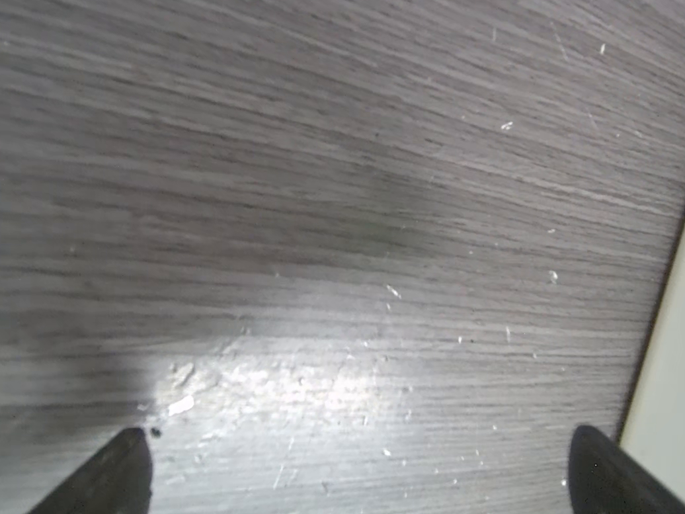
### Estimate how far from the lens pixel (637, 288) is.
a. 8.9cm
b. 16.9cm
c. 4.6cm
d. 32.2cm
b

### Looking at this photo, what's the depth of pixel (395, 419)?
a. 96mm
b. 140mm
b

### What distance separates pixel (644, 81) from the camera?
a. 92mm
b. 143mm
b

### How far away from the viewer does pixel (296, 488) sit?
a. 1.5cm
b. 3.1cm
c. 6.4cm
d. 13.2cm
d

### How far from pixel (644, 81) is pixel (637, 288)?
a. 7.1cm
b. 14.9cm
a

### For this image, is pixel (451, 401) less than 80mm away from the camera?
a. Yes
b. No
b

